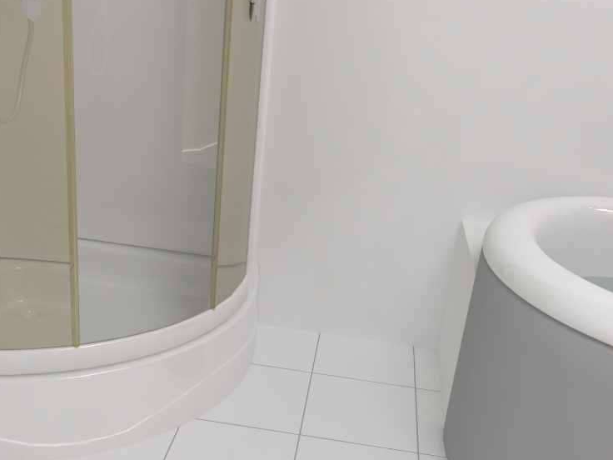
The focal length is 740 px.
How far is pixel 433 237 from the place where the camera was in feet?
8.01

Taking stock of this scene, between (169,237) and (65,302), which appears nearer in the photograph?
(65,302)

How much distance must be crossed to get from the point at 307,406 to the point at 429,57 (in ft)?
3.62

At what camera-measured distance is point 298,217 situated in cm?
247

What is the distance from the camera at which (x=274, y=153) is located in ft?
7.88

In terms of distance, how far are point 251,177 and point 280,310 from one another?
25.0 inches

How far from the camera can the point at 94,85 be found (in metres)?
2.38

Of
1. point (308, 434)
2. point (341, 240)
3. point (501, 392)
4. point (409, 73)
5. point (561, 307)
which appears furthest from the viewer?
point (341, 240)

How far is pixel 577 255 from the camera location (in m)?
2.18

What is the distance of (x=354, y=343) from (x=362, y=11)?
1098 millimetres

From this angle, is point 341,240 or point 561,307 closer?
point 561,307

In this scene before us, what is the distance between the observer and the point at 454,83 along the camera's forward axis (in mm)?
2266

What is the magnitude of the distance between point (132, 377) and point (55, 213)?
0.48 meters

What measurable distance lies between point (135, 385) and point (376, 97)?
1.12m

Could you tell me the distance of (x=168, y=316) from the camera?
239 cm

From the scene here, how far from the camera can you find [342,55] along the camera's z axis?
2.27 meters

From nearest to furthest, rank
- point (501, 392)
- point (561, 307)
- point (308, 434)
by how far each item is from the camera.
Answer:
point (561, 307) → point (501, 392) → point (308, 434)

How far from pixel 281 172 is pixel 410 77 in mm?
508

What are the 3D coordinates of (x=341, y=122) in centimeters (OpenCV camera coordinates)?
(11, -34, 234)

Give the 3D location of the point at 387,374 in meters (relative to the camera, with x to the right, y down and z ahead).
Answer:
(0.26, 0.47, 2.39)

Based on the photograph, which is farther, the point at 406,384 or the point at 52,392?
the point at 406,384

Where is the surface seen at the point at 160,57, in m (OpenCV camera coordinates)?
(-0.46, -0.54, 2.32)

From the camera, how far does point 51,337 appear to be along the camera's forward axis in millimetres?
1759
